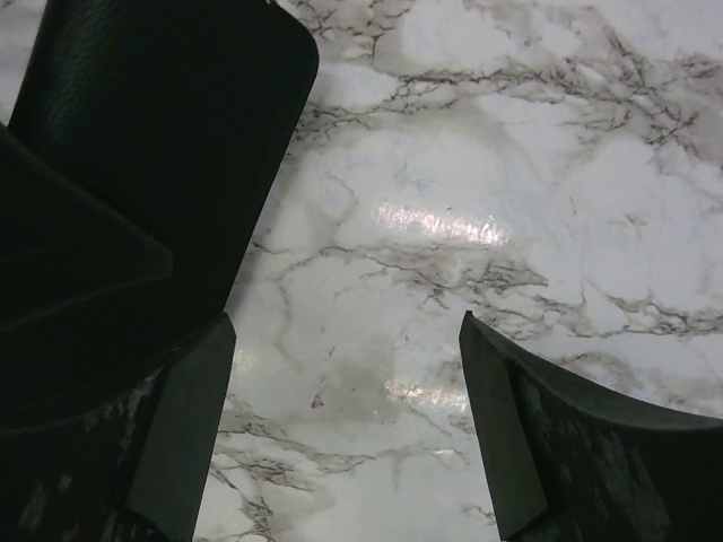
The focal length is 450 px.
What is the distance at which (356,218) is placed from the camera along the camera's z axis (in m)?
0.26

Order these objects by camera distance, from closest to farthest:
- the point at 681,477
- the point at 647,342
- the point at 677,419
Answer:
the point at 681,477 → the point at 677,419 → the point at 647,342

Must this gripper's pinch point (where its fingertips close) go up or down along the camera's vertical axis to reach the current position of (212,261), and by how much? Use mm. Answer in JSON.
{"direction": "up", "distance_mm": 26}

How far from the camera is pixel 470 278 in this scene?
10.36 inches

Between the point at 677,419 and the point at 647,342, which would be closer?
the point at 677,419

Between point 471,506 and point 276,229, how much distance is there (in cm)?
20.5

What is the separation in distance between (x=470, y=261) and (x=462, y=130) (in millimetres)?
77

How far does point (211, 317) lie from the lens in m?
0.23

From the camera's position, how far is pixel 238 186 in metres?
0.22

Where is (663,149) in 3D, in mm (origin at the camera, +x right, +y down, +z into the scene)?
(182, -76, 267)

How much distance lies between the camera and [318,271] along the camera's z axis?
256mm

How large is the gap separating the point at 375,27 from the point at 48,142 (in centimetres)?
17.8

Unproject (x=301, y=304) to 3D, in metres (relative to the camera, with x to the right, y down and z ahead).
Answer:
(-0.037, 0.018, 0.257)

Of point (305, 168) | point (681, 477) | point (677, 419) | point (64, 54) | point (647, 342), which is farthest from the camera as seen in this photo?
point (647, 342)

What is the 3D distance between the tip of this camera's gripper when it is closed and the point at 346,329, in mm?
111

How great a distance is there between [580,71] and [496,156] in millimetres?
72

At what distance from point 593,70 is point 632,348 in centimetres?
17.1

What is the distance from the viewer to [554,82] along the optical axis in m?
0.26

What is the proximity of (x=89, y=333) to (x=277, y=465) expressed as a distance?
0.13 metres

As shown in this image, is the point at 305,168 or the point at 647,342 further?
the point at 647,342

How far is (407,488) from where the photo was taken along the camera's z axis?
0.27 m

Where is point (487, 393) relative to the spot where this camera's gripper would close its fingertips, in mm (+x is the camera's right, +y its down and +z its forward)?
(40, 14, -26)

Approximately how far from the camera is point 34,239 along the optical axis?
149mm

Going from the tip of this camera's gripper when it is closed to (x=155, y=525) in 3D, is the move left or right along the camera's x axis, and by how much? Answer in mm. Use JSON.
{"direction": "left", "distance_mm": 39}

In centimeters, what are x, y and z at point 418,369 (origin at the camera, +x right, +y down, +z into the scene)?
(3.2, 5.7, 26.4)

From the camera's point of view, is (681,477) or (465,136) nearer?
(681,477)

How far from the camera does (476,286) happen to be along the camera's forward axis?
264 mm
